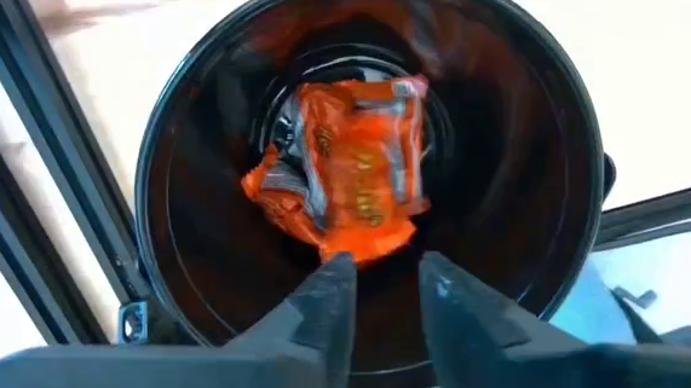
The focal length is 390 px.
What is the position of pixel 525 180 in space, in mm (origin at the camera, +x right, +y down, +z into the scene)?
(72, -5, 154)

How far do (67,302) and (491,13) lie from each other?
0.286 metres

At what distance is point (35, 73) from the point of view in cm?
20.3

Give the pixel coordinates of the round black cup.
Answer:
(184, 164)

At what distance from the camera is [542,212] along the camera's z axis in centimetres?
14.6

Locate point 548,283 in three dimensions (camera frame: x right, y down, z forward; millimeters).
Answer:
(75, 33, 140)

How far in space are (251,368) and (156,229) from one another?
10.8 cm

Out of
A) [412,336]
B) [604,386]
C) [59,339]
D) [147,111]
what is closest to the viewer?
[604,386]

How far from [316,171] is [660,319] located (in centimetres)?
28.0

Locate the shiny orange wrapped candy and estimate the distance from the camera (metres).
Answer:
[358,169], 0.192 metres

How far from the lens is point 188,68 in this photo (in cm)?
10.9

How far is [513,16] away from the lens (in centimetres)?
10.5

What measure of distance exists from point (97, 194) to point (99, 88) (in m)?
0.059

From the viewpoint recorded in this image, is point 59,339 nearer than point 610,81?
No

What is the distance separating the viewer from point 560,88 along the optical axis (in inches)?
4.59

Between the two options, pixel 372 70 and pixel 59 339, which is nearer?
pixel 372 70

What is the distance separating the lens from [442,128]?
200 mm

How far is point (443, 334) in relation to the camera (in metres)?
0.083

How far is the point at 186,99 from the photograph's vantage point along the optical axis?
0.123 metres
